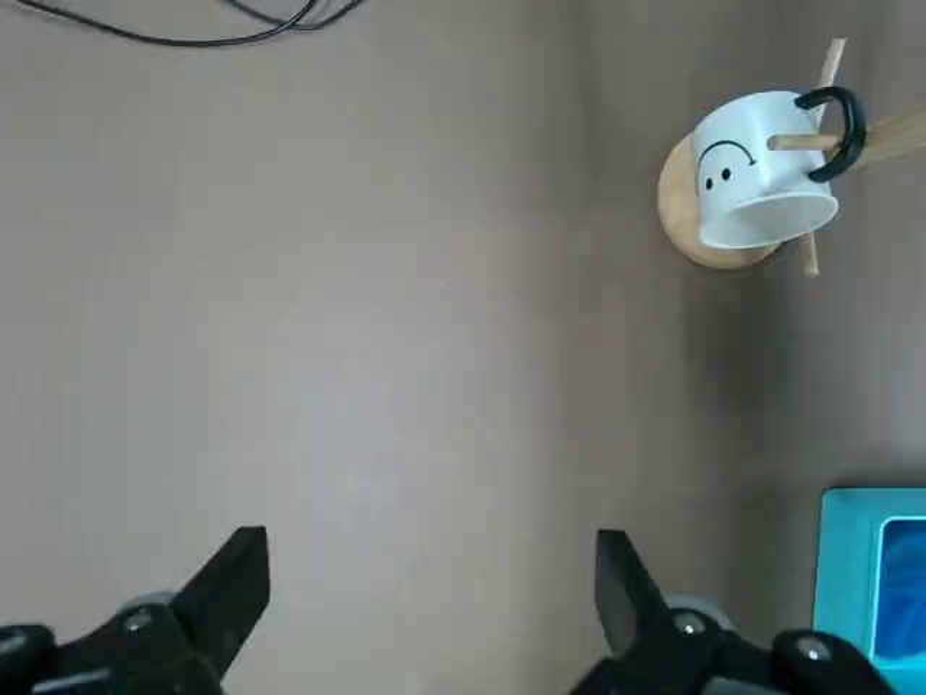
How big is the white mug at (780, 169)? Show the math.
Real size ≈ 10.9 cm
Endpoints: (774, 91), (787, 239)
Size in the image = sqrt((787 - 774)^2 + (239 - 91)^2) = 149 px
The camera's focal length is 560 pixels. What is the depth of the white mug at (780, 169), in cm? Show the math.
Distance = focal length * real size / size in the image = 560 * 10.9 / 149 = 41.0 cm
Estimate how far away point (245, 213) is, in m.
0.592
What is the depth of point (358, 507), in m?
0.629
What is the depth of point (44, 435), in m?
0.616
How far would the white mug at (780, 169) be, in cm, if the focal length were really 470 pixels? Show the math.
Distance = focal length * real size / size in the image = 470 * 10.9 / 149 = 34.4 cm
